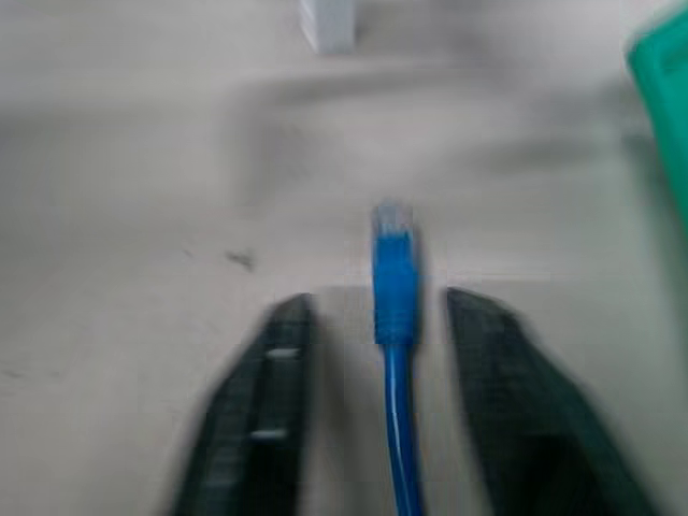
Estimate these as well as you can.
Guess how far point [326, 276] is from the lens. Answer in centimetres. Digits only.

11.4

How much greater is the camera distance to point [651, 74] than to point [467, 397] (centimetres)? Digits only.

4.0

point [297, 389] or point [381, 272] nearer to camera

point [297, 389]

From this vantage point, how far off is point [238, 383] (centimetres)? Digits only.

6.9

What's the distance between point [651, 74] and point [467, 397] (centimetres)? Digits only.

11.1

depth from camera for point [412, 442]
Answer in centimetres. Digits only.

8.8

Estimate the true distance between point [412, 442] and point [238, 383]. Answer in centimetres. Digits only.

4.1

